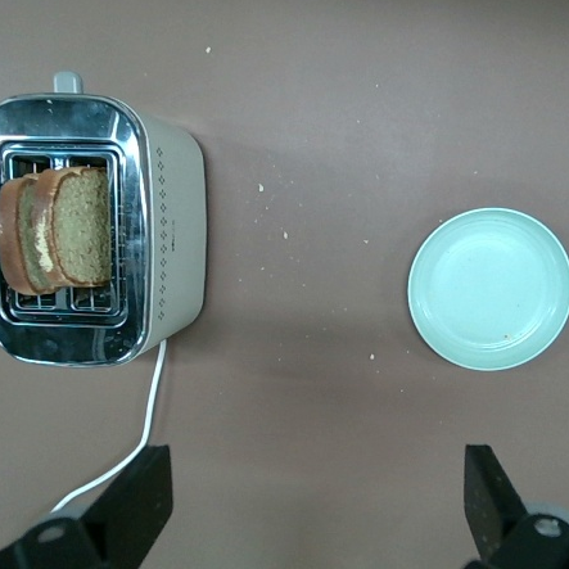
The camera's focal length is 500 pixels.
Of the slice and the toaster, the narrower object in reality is the slice.
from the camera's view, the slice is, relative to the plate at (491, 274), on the left.
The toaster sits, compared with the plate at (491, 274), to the left in the photo.
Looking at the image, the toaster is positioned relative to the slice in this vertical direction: down.
